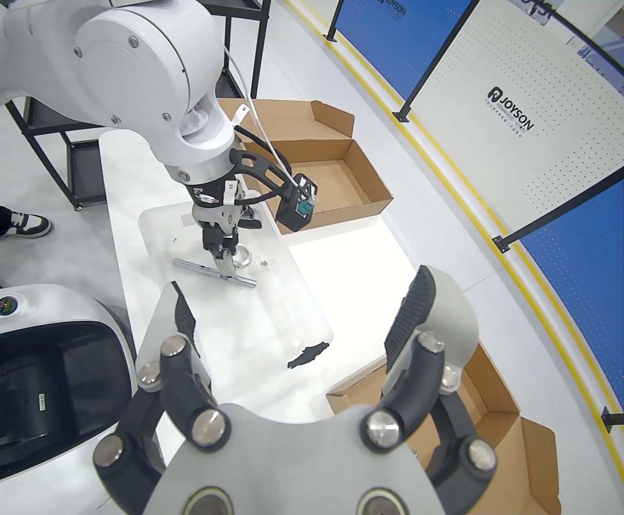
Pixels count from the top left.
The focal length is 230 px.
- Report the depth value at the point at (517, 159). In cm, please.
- Maybe 146.7 centimeters.
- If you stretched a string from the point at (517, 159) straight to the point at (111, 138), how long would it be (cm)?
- Around 220.7 centimeters.
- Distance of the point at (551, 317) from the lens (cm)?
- About 161.8 centimeters.
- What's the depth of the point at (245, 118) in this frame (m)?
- Close to 0.644 meters.
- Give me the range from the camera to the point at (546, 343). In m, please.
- It's 1.560 meters away.
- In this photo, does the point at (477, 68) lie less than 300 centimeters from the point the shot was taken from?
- Yes.
